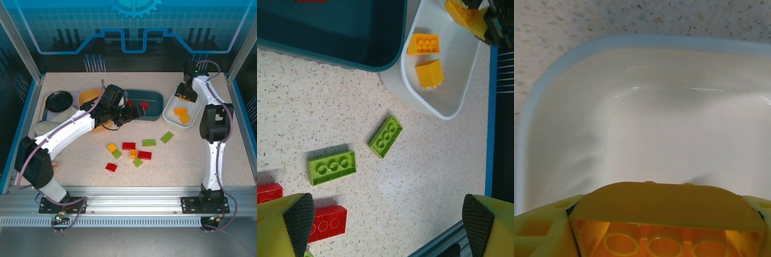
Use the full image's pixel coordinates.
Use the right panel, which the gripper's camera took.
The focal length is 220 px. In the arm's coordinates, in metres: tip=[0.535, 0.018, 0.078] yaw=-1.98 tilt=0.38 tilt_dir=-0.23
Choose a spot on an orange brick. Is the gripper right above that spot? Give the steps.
Orange brick: pixel (664, 224)
Spot straight below the gripper: (665, 207)
Offset right in the picture ≈ 0.001 m
Offset up in the picture ≈ 0.009 m (measured parallel to the ground, though from here the point appears below the landing spot)
Picture right, in the arm's axes = (cos(yaw), sin(yaw)) = (cos(-1.98), sin(-1.98)) = (-0.398, -0.917)
Picture up, in the arm's axes = (-sin(yaw), cos(yaw)) = (0.917, -0.398)
Move = offset right × picture right + offset up × picture up = 0.001 × (-0.398, -0.917) + 0.009 × (0.917, -0.398) = (0.008, -0.004) m
New position = tip + move = (0.535, 0.018) + (0.008, -0.004) = (0.543, 0.014) m
Distance to move = √(0.008² + (-0.004)²) = 0.009 m
Lined up (within 0.02 m)? 0.009 < 0.02, so yes
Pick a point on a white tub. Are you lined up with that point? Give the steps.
White tub: pixel (668, 130)
Spot straight below the gripper: (665, 207)
Offset right in the picture ≈ -0.002 m
Offset up in the picture ≈ 0.027 m
Picture right, in the arm's axes = (cos(yaw), sin(yaw)) = (cos(-1.98), sin(-1.98)) = (-0.398, -0.917)
Picture up, in the arm's axes = (-sin(yaw), cos(yaw)) = (0.917, -0.398)
Move = offset right × picture right + offset up × picture up = -0.002 × (-0.398, -0.917) + 0.027 × (0.917, -0.398) = (0.026, -0.009) m
New position = tip + move = (0.535, 0.018) + (0.026, -0.009) = (0.561, 0.009) m
Distance to move = √(0.026² + (-0.009)²) = 0.028 m
Lined up (within 0.02 m)? 0.028 ≥ 0.02, so no
